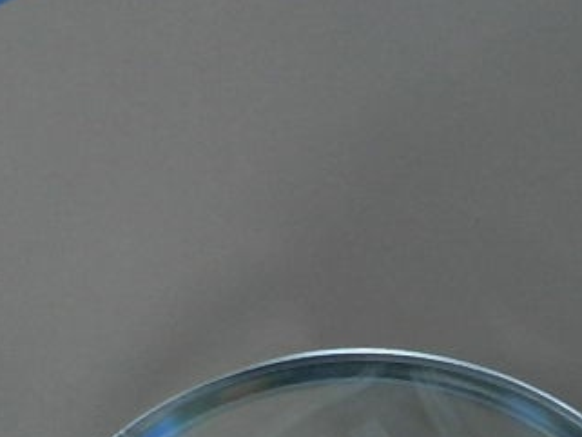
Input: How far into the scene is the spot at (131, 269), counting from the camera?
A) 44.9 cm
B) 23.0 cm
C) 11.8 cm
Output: B
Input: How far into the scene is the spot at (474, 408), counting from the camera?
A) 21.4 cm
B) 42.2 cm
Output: A
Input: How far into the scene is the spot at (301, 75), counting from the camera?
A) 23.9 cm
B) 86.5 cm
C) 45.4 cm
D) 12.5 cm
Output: A
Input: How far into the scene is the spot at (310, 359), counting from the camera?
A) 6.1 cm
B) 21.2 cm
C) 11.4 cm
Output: B
